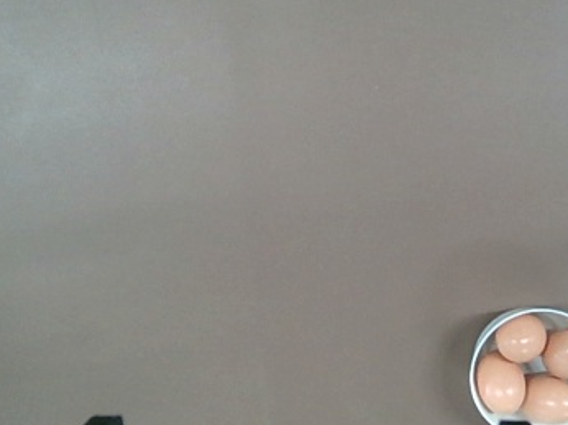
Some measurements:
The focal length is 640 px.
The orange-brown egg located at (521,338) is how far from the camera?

Somewhere near 20.8 inches.

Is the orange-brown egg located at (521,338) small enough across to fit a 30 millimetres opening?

No.

